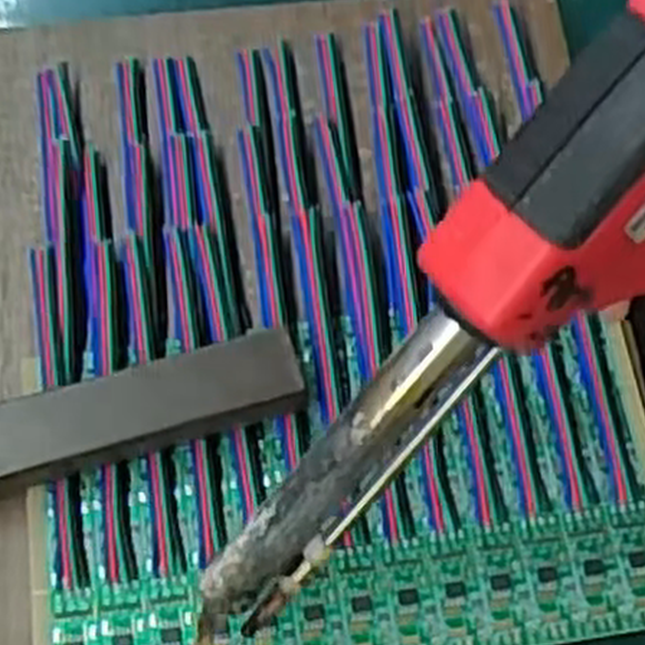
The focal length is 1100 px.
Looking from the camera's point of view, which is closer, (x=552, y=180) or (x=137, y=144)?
(x=552, y=180)

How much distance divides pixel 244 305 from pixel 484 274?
0.372 feet

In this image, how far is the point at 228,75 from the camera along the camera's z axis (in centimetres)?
34.6

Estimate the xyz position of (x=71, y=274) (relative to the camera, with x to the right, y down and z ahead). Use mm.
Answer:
(-70, -13, 313)

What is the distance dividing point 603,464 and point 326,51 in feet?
0.504

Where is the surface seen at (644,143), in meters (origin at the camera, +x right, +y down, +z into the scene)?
(0.060, -0.033, 0.203)

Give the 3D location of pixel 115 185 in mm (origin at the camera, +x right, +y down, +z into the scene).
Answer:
(-61, -40, 327)

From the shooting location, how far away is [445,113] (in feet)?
1.098

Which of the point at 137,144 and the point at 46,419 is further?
the point at 137,144

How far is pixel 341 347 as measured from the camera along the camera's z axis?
1.006 ft

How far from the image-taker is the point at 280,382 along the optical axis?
0.282 meters

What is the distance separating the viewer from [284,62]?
0.344m

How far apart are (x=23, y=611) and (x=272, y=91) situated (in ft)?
0.545

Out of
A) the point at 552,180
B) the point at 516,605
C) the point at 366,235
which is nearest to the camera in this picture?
the point at 552,180

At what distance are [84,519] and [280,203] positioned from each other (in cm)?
10.5

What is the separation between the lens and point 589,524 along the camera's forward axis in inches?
11.15

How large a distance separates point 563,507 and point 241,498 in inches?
3.34

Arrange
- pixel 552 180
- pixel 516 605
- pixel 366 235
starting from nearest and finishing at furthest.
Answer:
pixel 552 180
pixel 516 605
pixel 366 235

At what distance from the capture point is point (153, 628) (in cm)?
27.6

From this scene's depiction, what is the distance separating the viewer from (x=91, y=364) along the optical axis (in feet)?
1.006

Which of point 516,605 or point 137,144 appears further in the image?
point 137,144

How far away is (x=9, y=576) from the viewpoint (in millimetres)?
283

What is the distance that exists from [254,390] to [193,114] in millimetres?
98
